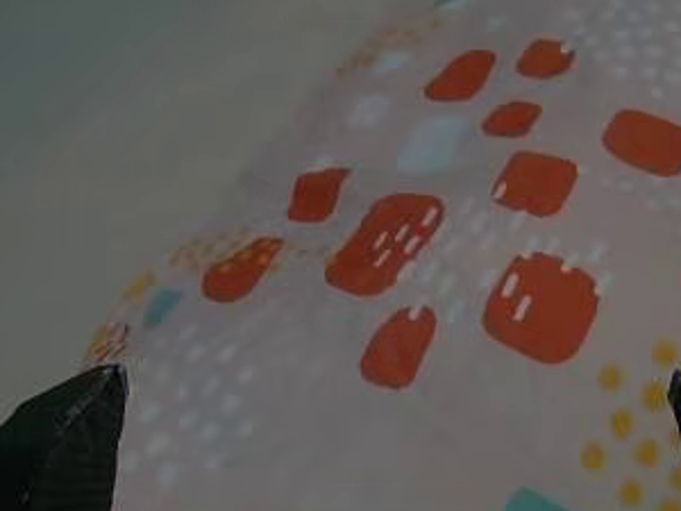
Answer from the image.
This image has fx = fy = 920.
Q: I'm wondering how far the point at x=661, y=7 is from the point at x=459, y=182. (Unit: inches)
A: approx. 5.2 inches
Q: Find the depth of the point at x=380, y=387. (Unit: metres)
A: approx. 0.285 metres
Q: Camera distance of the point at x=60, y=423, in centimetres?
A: approx. 9.1 centimetres
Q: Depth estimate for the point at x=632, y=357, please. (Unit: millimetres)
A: approx. 275 millimetres
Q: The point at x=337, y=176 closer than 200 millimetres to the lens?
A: no
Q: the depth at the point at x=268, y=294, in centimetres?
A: approx. 32.6 centimetres
